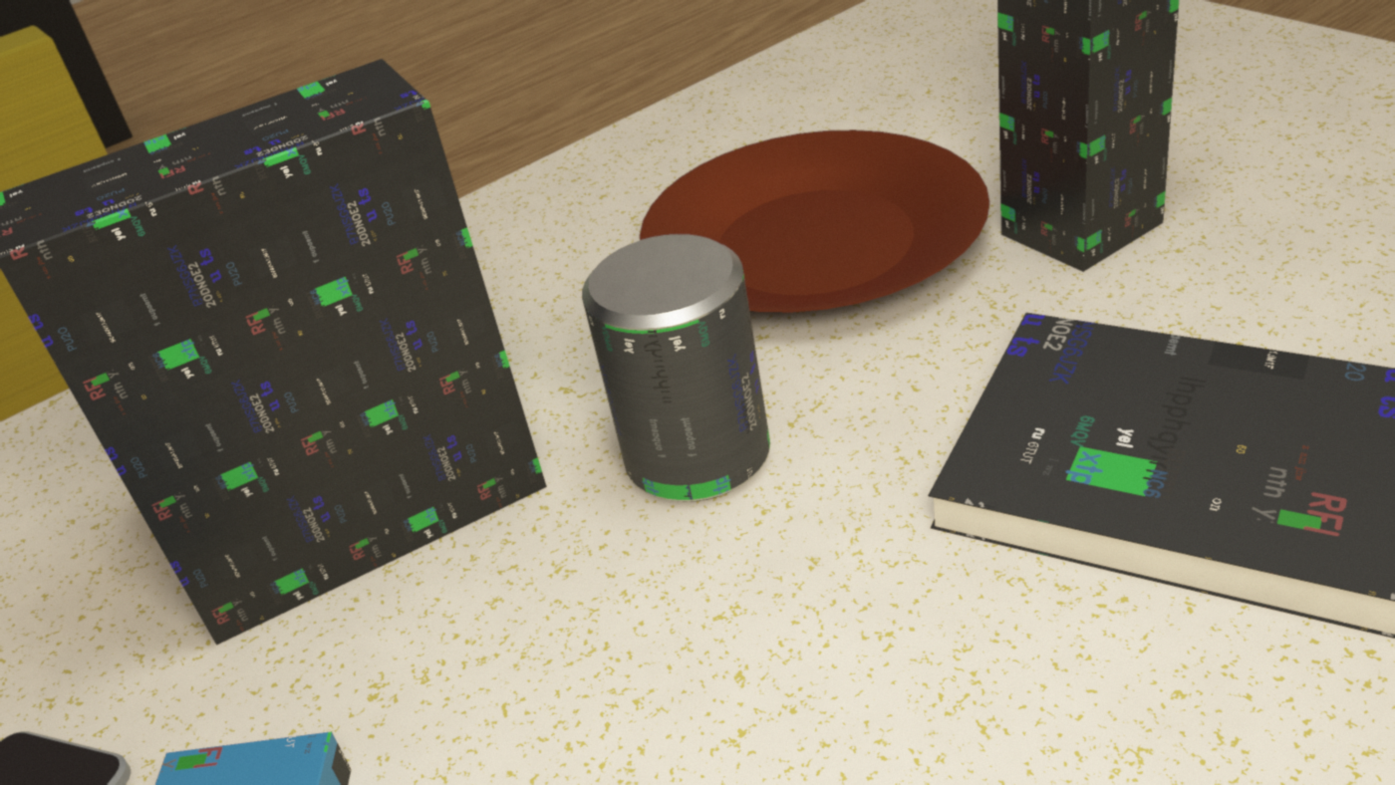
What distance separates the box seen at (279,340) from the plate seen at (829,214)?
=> 382 millimetres.
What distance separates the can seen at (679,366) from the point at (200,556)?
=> 227 millimetres.
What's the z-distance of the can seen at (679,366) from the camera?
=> 567 millimetres.
